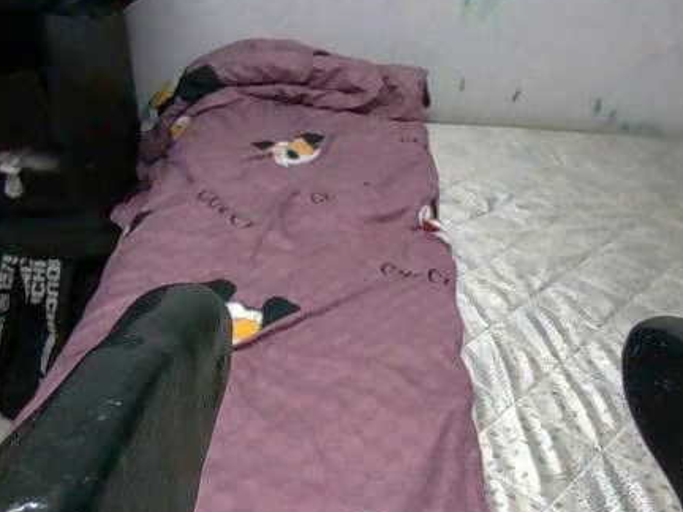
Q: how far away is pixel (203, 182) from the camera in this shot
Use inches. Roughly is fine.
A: 38 inches
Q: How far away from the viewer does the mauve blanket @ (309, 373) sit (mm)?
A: 630 millimetres
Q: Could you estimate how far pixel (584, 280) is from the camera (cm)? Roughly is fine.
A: 83 centimetres
